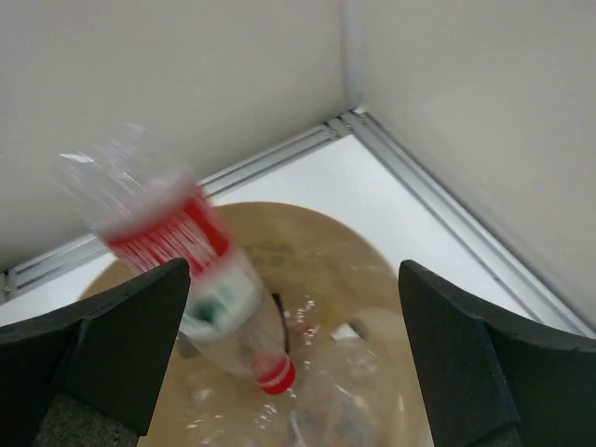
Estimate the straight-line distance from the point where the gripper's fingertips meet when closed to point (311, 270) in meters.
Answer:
0.18

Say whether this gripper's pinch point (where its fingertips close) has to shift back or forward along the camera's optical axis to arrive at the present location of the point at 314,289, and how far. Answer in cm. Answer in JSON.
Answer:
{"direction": "forward", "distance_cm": 20.6}

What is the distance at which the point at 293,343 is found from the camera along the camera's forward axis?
386mm

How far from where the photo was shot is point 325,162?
614 millimetres

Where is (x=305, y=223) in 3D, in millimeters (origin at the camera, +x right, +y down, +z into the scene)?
(0, 2, 283)

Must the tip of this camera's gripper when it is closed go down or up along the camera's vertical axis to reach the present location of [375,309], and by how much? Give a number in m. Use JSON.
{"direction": "down", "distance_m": 0.052}

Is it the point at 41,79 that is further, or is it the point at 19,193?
the point at 19,193

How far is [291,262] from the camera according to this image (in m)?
0.33

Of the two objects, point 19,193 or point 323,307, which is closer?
point 323,307

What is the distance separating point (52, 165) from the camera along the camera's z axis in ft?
1.69

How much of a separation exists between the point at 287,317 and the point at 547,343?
1.140 ft

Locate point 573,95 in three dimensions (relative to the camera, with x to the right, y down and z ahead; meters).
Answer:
(0.238, -0.112, 0.322)

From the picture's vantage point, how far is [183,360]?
347mm

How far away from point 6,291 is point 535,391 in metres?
0.71

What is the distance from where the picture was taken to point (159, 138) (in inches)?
22.30

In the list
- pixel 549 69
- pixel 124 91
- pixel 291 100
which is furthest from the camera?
pixel 291 100

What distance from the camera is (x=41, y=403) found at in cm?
6.8

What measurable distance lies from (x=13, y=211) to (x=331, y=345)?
0.51 meters

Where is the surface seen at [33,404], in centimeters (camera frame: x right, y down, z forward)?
(-5.0, 3.4, 6.7)

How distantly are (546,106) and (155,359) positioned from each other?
398 millimetres

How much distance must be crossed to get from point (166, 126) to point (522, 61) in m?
0.47

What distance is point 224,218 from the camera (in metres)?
0.29

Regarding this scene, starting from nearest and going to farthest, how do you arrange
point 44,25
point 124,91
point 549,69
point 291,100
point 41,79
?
point 549,69, point 44,25, point 41,79, point 124,91, point 291,100

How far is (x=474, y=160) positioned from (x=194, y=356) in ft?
1.36

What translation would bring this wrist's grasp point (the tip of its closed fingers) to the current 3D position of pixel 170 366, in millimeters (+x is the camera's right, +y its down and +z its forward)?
(-119, 115, 186)

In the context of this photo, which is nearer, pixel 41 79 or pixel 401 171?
pixel 41 79

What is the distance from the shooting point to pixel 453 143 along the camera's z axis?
1.647ft
